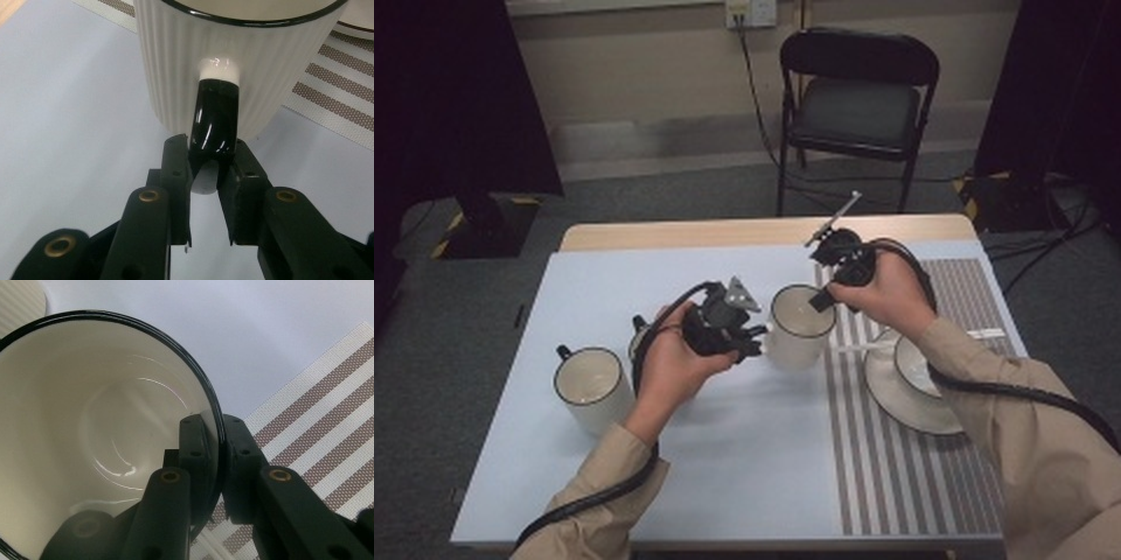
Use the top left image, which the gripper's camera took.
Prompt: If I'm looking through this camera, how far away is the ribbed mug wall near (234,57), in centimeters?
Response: Roughly 7.8 cm.

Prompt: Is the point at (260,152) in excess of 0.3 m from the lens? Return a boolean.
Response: false

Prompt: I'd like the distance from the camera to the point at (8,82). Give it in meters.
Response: 0.237 m.

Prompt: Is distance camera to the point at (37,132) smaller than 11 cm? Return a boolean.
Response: false

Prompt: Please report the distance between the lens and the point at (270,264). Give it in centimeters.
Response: It's roughly 6.8 cm from the lens.

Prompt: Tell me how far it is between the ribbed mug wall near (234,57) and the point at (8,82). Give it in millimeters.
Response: It's about 247 mm.

